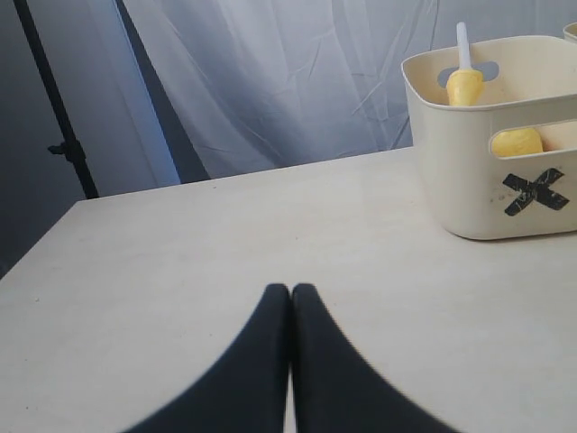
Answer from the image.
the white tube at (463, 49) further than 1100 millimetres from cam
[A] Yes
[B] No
[B] No
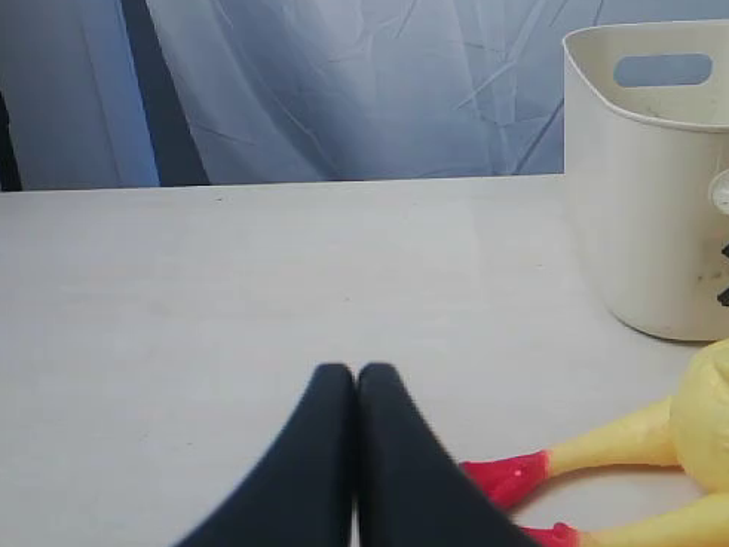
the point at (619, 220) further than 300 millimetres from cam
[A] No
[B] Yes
[B] Yes
